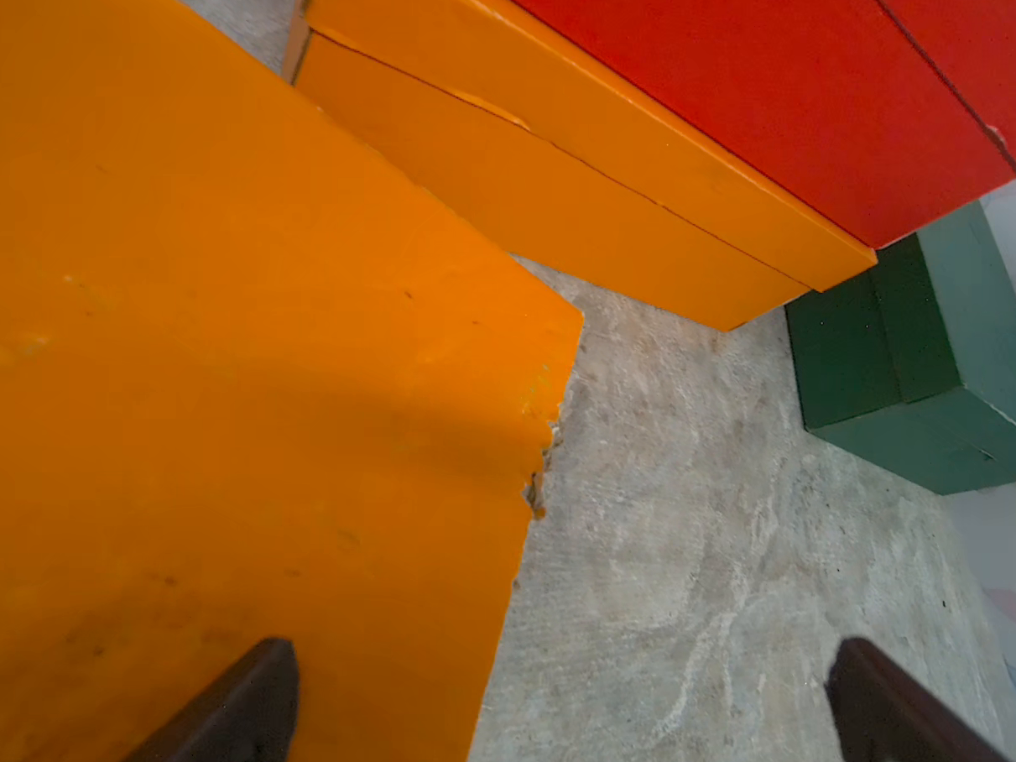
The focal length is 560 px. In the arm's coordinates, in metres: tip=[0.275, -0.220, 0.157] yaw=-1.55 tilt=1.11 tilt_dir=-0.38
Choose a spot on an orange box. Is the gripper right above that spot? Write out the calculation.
Orange box: pixel (168, 396)
Where the gripper would land: (480, 663)
Offset right in the image ≈ -0.065 m
Offset up in the image ≈ 0.039 m
Image right, in the arm's axes = (cos(yaw), sin(yaw)) = (cos(-1.55), sin(-1.55)) = (0.021, -1.000)
Image up, in the arm's axes = (-sin(yaw), cos(yaw)) = (1.000, 0.021)
Move = offset right · image right + offset up · image up = -0.065 · (0.021, -1.000) + 0.039 · (1.000, 0.021) = (0.038, 0.066) m
Goal = tip + move = (0.275, -0.220) + (0.038, 0.066) = (0.313, -0.154) m
Distance to move = √(0.038² + 0.066²) = 0.076 m
Lined up (within 0.02 m)? 0.076 ≥ 0.02, so no
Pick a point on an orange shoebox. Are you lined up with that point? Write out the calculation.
Orange shoebox: pixel (508, 123)
Where the gripper would land: (480, 663)
Offset right in the image ≈ 0.018 m
Offset up in the image ≈ 0.190 m
Image right, in the arm's axes = (cos(yaw), sin(yaw)) = (cos(-1.55), sin(-1.55)) = (0.021, -1.000)
Image up, in the arm's axes = (-sin(yaw), cos(yaw)) = (1.000, 0.021)
Move = offset right · image right + offset up · image up = 0.018 · (0.021, -1.000) + 0.190 · (1.000, 0.021) = (0.190, -0.014) m
Goal = tip + move = (0.275, -0.220) + (0.190, -0.014) = (0.465, -0.234) m
Distance to move = √(0.190² + (-0.014)²) = 0.191 m
Lined up (within 0.02 m)? 0.191 ≥ 0.02, so no
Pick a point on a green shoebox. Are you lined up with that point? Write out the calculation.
Green shoebox: pixel (923, 382)
Where the gripper would land: (480, 663)
Offset right in the image ≈ 0.355 m
Offset up in the image ≈ 0.165 m
Image right, in the arm's axes = (cos(yaw), sin(yaw)) = (cos(-1.55), sin(-1.55)) = (0.021, -1.000)
Image up, in the arm's axes = (-sin(yaw), cos(yaw)) = (1.000, 0.021)
Move = offset right · image right + offset up · image up = 0.355 · (0.021, -1.000) + 0.165 · (1.000, 0.021) = (0.172, -0.352) m
Goal = tip + move = (0.275, -0.220) + (0.172, -0.352) = (0.447, -0.572) m
Distance to move = √(0.172² + (-0.352)²) = 0.392 m
Lined up (within 0.02 m)? 0.392 ≥ 0.02, so no
